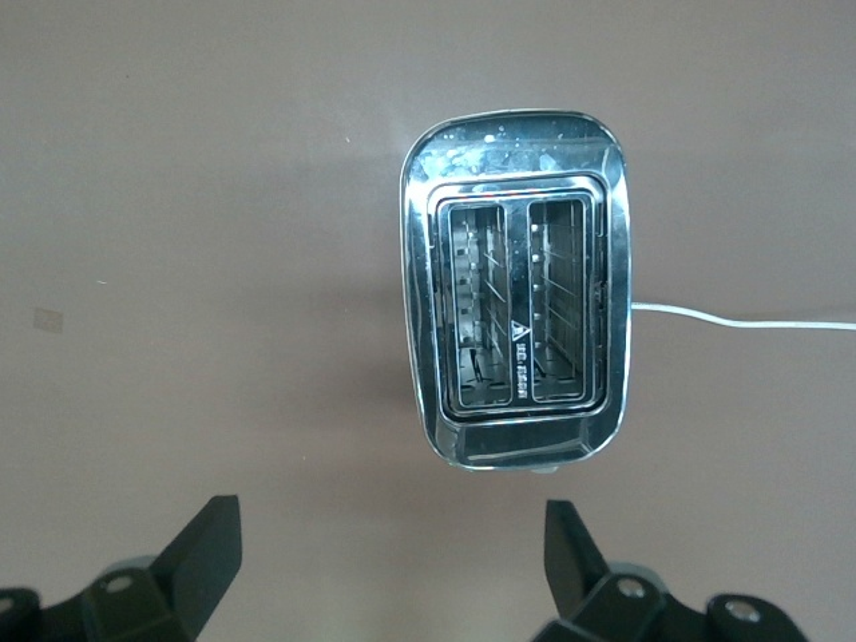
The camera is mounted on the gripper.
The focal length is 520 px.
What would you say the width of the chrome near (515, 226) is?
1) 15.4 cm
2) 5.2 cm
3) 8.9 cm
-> 1)
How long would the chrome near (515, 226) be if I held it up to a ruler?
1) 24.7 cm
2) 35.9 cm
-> 1)
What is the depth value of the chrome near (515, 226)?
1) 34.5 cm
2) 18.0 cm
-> 1)
